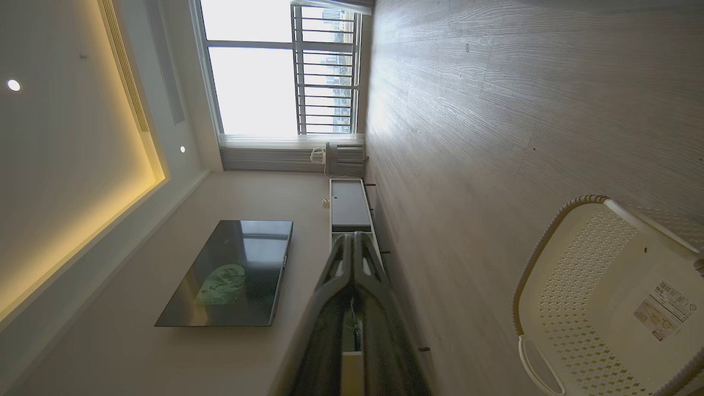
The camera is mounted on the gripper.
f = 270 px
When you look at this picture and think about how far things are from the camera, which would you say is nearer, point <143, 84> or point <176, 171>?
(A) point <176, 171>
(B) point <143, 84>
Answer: B
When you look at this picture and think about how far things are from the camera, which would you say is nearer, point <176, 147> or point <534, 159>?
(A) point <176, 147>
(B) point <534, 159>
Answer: B
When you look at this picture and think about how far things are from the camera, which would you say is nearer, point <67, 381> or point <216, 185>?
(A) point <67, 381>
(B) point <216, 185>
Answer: A
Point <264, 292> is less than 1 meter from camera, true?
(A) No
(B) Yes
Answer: A
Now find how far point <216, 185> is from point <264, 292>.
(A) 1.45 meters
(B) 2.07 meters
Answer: B
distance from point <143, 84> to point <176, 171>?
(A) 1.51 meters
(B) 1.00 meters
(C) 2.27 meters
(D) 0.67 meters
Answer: B
